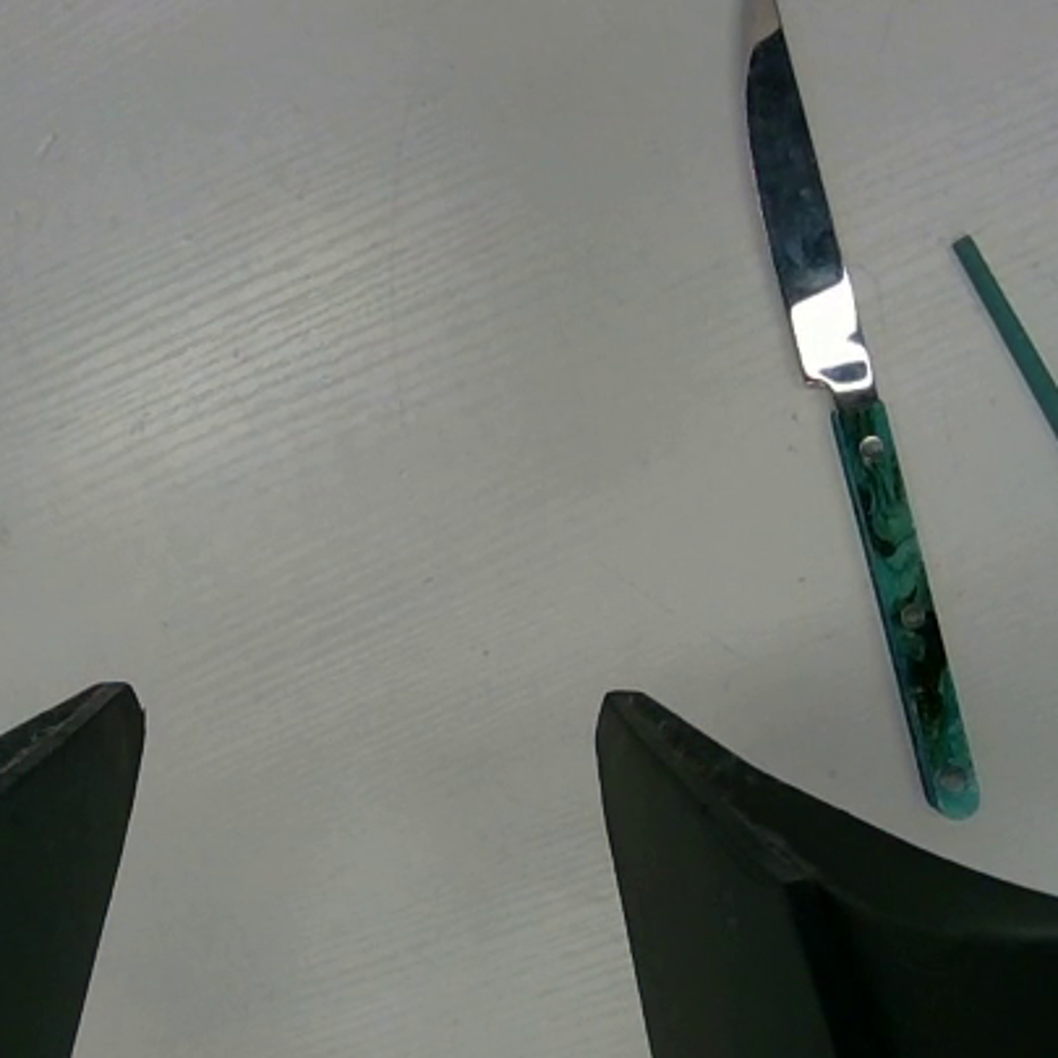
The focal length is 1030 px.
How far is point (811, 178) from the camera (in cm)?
27.0
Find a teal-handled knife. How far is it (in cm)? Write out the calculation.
Pixel: (813, 275)
Edges: (744, 18), (957, 815)
Span in pixels = √((957 − 744)² + (815 − 18)²) = 825 px
True span ≈ 22.3 cm
Distance from the camera = focal length × true span / span in pixels = 1030 × 22.3 / 825 = 27.8 cm
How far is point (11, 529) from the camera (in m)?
0.307
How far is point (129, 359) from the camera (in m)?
0.298
